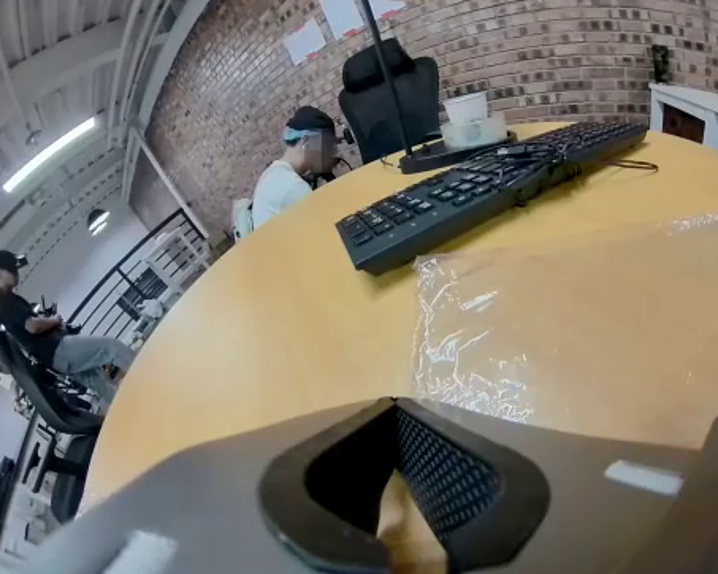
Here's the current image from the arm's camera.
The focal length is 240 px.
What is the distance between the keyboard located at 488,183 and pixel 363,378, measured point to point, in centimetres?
19.3 cm
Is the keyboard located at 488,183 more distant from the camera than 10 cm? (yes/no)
yes
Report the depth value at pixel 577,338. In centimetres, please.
8.8 cm
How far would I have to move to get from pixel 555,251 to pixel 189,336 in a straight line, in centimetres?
42.3 cm
